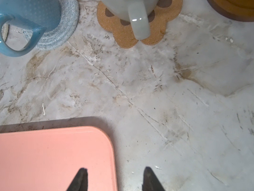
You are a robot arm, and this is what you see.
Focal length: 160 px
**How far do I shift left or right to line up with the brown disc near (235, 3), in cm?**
14.4 centimetres right

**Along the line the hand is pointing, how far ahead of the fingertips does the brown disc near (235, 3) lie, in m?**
0.144 metres

